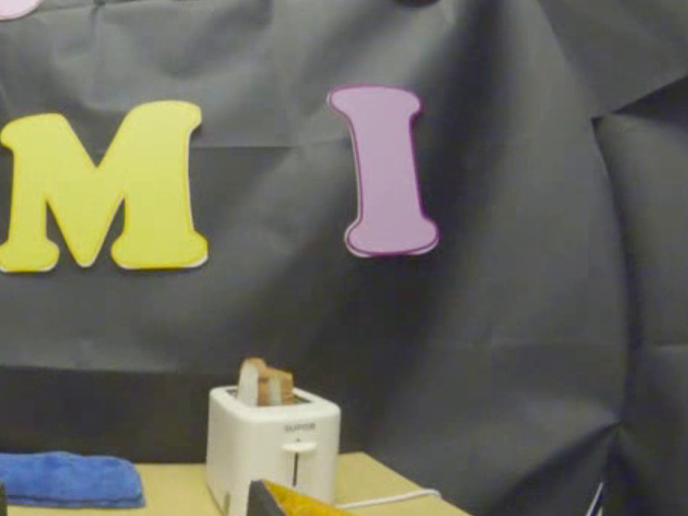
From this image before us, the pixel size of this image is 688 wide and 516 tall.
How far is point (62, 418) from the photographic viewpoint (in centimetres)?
60.8

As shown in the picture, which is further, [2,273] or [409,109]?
[409,109]

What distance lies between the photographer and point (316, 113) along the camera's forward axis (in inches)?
30.20

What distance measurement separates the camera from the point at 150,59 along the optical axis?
2.521 ft

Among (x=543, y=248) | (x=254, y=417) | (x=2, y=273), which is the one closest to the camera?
(x=254, y=417)

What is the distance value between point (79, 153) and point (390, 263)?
54.4cm

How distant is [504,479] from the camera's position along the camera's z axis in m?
0.712

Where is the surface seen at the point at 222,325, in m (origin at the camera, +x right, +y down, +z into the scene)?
(-0.174, 0.111, 0.678)

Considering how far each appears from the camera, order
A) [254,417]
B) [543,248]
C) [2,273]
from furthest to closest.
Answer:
1. [543,248]
2. [2,273]
3. [254,417]

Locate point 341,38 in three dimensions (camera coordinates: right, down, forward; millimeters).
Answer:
(34, -454, 824)

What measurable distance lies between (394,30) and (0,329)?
937mm

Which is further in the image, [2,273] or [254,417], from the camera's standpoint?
[2,273]

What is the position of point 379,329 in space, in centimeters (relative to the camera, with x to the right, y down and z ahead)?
(5.7, 11.8, 72.0)

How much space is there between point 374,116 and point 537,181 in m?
0.313

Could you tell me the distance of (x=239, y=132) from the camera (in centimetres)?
74.4

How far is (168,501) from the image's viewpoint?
1.698 feet

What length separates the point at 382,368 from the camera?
720mm

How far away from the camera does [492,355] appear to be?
73.5 centimetres

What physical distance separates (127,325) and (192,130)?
1.221 ft

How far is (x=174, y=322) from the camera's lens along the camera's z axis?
66.5cm

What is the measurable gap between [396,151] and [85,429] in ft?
2.281

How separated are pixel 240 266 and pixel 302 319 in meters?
0.127
